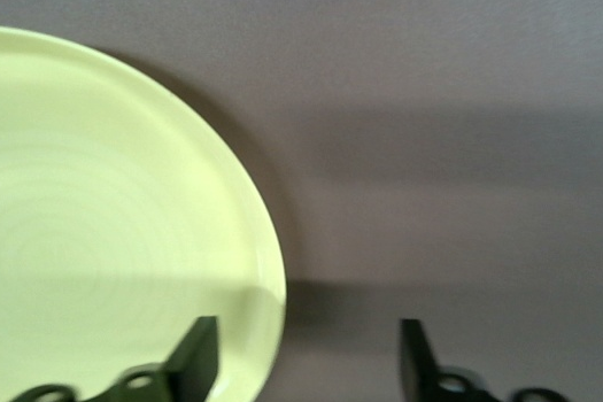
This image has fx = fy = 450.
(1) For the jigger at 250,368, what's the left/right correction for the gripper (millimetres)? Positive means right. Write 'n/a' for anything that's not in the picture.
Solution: n/a
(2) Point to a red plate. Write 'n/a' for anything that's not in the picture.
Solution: n/a
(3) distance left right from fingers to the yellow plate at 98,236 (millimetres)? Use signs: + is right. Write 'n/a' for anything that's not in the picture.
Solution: -83
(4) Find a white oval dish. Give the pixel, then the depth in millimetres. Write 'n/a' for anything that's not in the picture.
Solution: n/a
